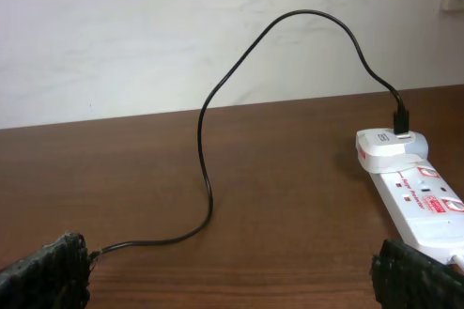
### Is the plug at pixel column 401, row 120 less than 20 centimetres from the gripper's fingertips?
no

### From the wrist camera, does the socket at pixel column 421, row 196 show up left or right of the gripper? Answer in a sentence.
That's right.

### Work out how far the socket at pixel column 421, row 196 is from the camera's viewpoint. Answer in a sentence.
It's about 29.6 centimetres away.

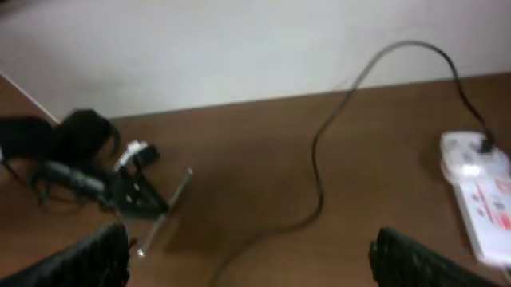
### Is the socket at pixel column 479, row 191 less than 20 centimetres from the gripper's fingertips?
no

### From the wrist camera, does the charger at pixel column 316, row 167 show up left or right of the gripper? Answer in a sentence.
That's right.

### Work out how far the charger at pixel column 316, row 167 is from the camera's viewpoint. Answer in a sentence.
It's about 49.6 centimetres away.

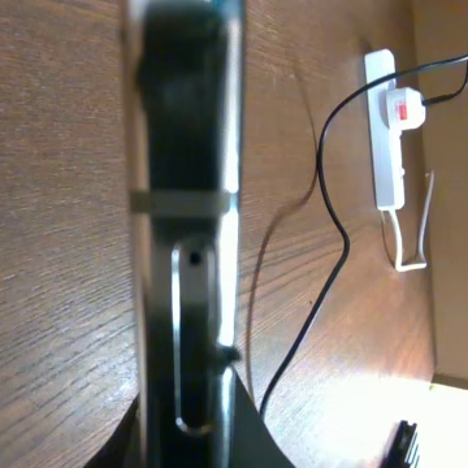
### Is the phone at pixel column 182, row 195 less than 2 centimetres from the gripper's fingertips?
no

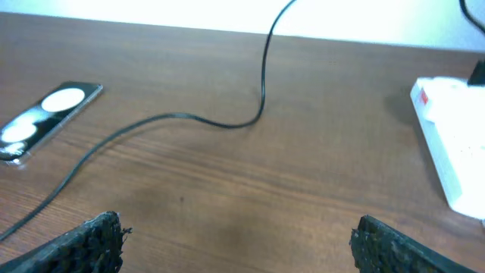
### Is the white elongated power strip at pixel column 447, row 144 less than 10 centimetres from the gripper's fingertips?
no

